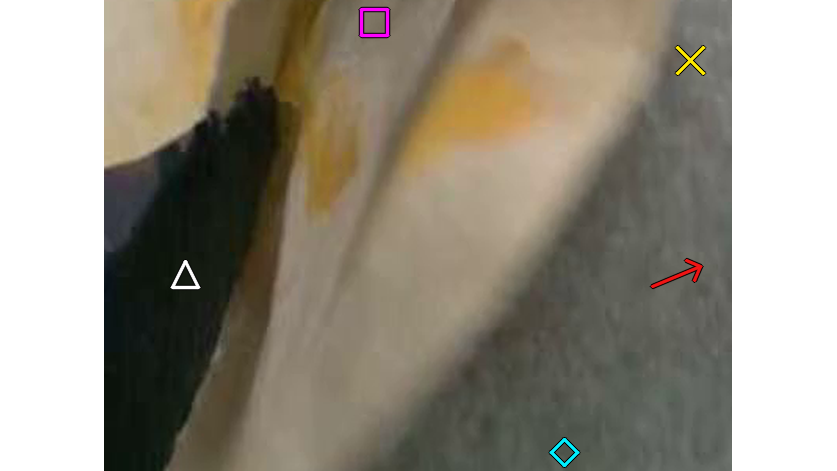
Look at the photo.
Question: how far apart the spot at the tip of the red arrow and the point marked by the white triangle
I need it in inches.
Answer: 4 inches.

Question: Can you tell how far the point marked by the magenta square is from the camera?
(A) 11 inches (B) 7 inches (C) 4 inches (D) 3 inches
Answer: B

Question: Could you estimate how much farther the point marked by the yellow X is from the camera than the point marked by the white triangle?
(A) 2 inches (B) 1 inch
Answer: A

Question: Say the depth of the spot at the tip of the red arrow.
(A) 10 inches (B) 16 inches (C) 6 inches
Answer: C

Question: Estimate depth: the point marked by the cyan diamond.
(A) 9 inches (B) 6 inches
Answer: B

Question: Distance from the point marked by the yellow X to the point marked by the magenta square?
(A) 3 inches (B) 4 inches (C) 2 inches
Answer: A

